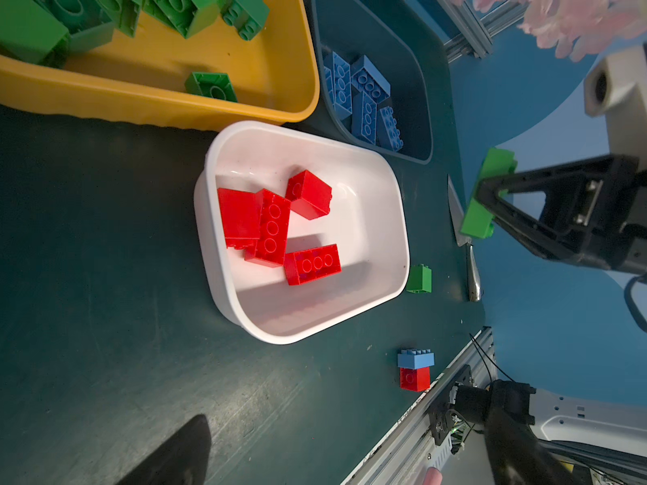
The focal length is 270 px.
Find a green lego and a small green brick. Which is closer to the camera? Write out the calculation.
Green lego: at (244, 14), depth ≈ 24.9 cm
Small green brick: at (419, 280), depth ≈ 45.4 cm
Depths: 24.9 < 45.4
Closer: green lego
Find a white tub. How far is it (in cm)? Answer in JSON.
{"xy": [257, 154], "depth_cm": 24.5}
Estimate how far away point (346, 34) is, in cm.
34.8
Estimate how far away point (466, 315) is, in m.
0.660
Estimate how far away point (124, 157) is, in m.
0.197
